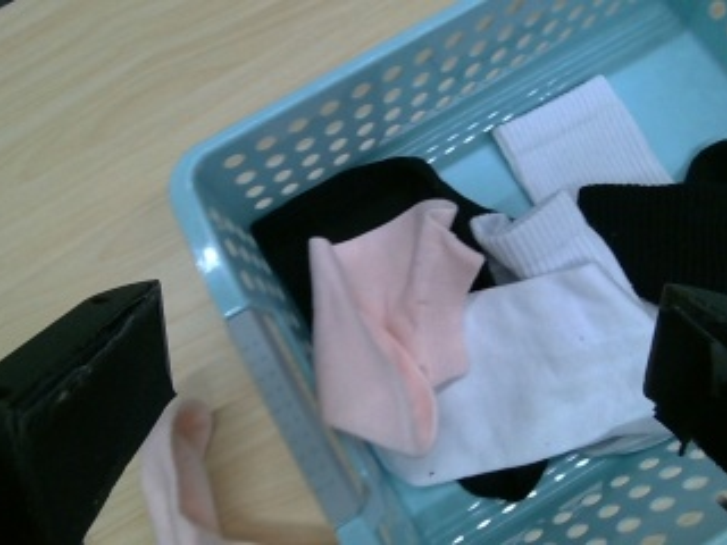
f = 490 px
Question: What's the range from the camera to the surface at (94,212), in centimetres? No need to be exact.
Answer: About 28 cm

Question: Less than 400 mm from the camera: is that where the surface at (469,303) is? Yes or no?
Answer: Yes

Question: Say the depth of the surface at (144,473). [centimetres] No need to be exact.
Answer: About 25 cm

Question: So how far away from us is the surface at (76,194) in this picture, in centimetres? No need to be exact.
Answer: About 28 cm

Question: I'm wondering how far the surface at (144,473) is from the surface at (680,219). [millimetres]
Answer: About 283 mm

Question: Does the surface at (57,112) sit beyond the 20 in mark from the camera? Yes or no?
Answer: No

